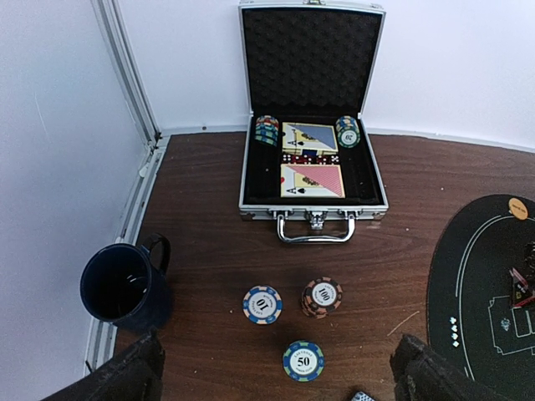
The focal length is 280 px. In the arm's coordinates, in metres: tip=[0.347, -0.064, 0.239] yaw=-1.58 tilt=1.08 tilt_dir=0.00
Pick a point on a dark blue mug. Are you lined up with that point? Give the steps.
Dark blue mug: pixel (125, 291)
Spot straight below the gripper: (277, 380)
Gap right in the picture ≈ -0.196 m
Gap up in the picture ≈ 0.091 m
Picture right, in the arm's axes = (cos(yaw), sin(yaw)) = (cos(-1.58), sin(-1.58)) = (-0.009, -1.000)
Picture up, in the arm's axes = (-sin(yaw), cos(yaw)) = (1.000, -0.009)
Move = gap right * picture right + gap up * picture up = -0.196 * (-0.009, -1.000) + 0.091 * (1.000, -0.009) = (0.093, 0.195) m
Goal = tip + move = (0.347, -0.064) + (0.093, 0.195) = (0.440, 0.131) m
Length of the move = sqrt(0.093^2 + 0.195^2) = 0.216 m
Lined up (within 0.02 m)? 0.216 >= 0.02, so no
